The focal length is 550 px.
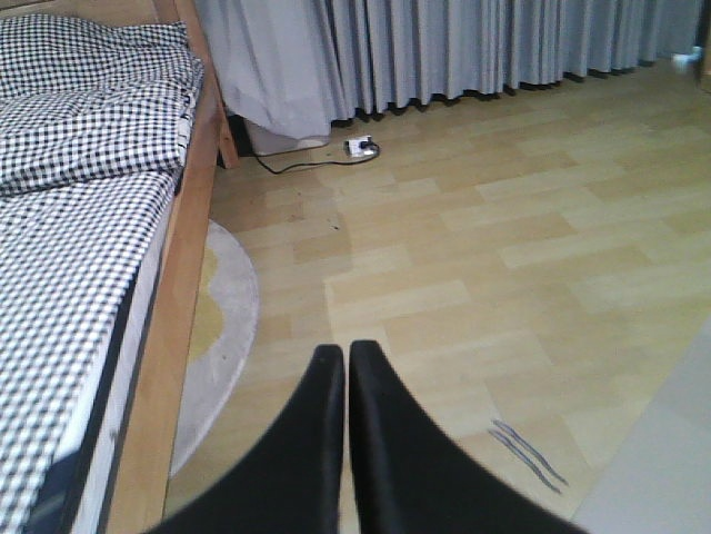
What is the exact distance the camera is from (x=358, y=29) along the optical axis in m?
2.317

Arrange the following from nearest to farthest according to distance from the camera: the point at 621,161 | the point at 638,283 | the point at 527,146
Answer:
1. the point at 638,283
2. the point at 621,161
3. the point at 527,146

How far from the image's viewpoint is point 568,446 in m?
1.036

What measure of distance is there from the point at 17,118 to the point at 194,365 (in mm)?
744

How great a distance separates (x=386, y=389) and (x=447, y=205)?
1.845m

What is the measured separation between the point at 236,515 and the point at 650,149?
2.269m

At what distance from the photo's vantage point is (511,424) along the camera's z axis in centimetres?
108.4

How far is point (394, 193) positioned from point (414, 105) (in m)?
0.816

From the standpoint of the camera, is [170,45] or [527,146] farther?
[527,146]

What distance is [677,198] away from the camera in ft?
5.703

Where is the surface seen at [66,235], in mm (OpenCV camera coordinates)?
(-531, -15, 1060)

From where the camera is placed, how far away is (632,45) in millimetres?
2509

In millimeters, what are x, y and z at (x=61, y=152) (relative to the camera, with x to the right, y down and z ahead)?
(-629, -201, 1237)

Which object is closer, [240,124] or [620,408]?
[620,408]

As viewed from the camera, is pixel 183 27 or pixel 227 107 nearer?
pixel 183 27

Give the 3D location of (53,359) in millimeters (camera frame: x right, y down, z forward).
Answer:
(-410, 165, 785)

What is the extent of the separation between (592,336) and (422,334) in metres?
0.409

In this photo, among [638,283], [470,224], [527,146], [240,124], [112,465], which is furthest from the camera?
[240,124]

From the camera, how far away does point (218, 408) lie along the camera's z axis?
119.8 cm

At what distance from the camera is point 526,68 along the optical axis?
8.284 feet

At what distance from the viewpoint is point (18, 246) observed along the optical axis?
1.050 meters

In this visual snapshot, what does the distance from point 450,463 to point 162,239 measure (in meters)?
1.143

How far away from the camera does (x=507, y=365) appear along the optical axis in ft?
3.945
